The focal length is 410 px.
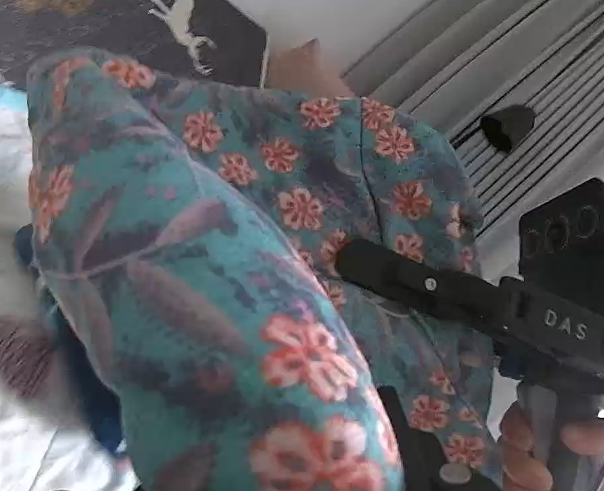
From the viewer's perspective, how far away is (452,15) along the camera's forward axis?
1.330 meters

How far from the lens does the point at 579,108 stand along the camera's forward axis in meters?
1.033

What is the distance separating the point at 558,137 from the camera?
41.78 inches

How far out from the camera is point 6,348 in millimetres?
319

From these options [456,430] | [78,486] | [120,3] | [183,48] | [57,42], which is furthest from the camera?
[183,48]

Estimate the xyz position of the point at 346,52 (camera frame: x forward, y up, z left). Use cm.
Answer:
(142.0, 73.7, -15.9)

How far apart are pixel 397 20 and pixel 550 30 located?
594mm

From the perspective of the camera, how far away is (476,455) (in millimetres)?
119

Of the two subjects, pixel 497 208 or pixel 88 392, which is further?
pixel 497 208

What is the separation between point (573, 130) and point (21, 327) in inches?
55.54

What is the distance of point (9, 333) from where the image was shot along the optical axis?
1.109 feet

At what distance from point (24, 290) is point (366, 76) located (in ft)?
4.568

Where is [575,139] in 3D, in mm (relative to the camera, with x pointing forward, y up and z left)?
(1034, 359, -839)

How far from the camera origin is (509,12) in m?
1.208

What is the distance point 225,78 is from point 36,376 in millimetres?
870

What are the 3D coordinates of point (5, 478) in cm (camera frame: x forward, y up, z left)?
(21.8, -17.2, 23.9)

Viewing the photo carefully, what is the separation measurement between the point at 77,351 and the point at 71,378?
3.8 cm

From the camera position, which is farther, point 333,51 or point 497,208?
point 333,51

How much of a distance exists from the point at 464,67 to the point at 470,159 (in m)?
0.369

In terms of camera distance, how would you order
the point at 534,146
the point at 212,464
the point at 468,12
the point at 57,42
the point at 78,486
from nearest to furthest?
the point at 212,464 < the point at 78,486 < the point at 57,42 < the point at 534,146 < the point at 468,12

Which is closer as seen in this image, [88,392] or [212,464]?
[212,464]

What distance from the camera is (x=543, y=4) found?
1.139m

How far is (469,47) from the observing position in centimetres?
127.1
